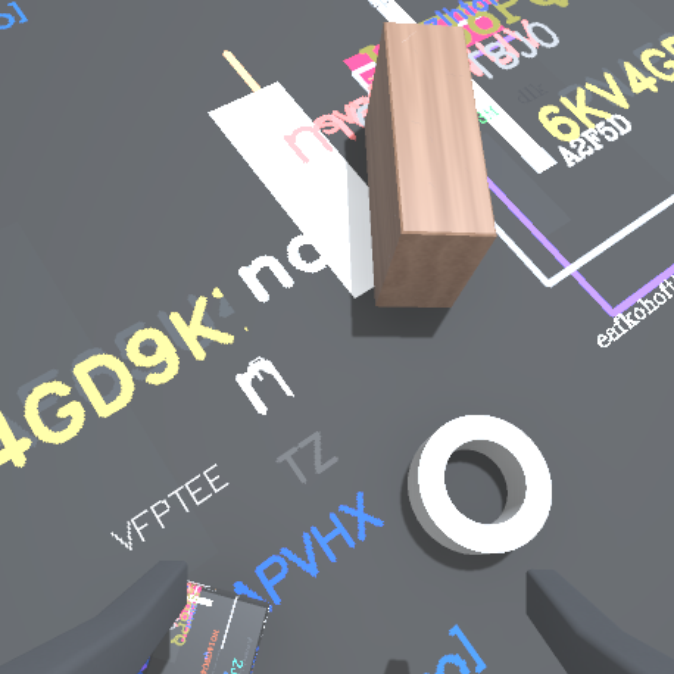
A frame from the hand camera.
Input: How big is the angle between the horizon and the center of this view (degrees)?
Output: 66
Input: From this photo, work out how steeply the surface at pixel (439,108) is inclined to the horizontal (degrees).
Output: 0
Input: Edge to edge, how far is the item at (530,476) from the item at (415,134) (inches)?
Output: 2.2
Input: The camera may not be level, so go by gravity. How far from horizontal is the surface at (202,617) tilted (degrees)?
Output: 0
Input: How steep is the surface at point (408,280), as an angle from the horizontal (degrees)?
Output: 90
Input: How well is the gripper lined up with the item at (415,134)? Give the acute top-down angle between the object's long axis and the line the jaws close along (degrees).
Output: 87
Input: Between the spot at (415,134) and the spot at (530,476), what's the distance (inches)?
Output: 5.5
